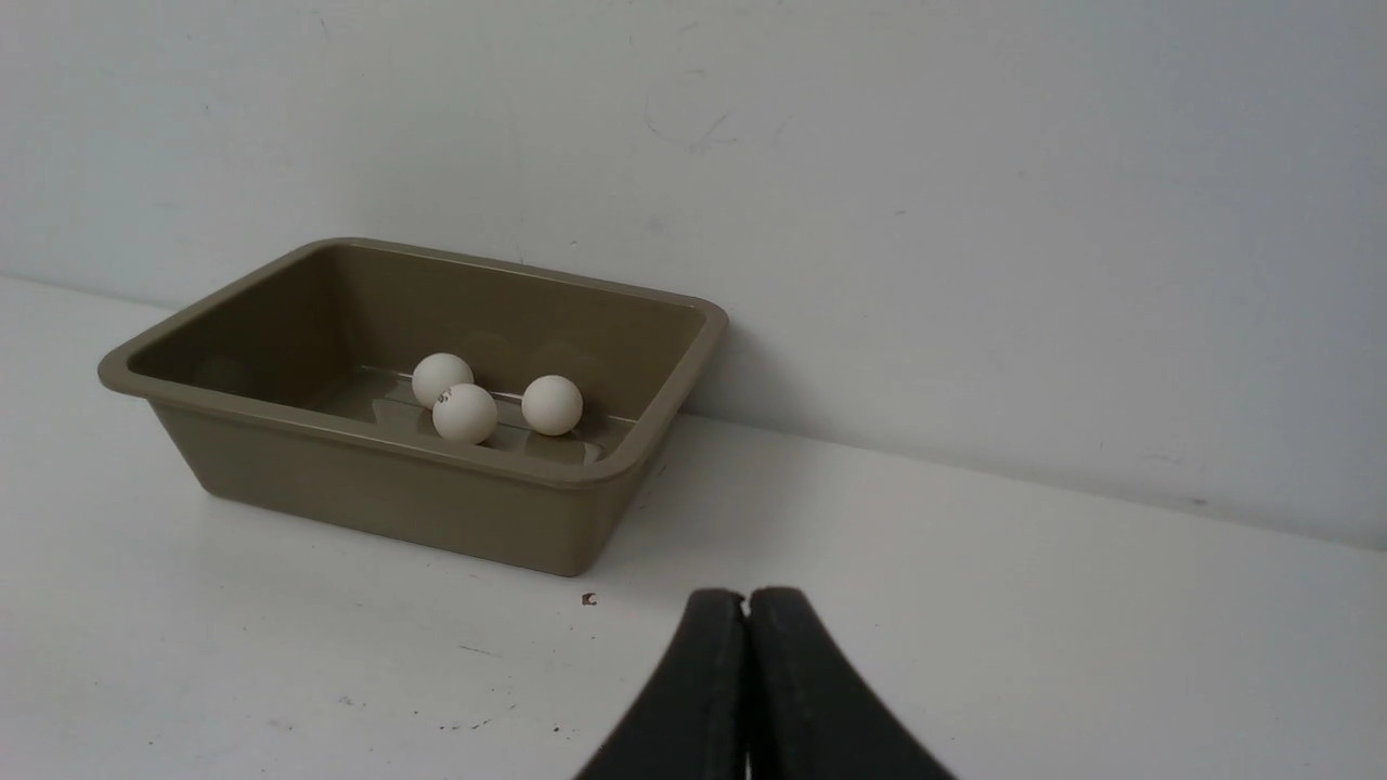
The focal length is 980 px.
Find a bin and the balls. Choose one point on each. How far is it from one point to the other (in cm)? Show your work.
Bin: pixel (380, 492), depth ≈ 53.2 cm
Balls: pixel (465, 415), depth ≈ 62.8 cm
Difference in the image plane ≈ 4.6 cm
Depth difference = 62.8 − 53.2 = 9.6 cm
Straight-line distance = √(difference in the image plane² + depth difference²) = √(4.6² + 9.6²) = 10.6 cm
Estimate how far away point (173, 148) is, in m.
0.721
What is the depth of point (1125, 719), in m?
0.486
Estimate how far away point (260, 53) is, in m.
0.663
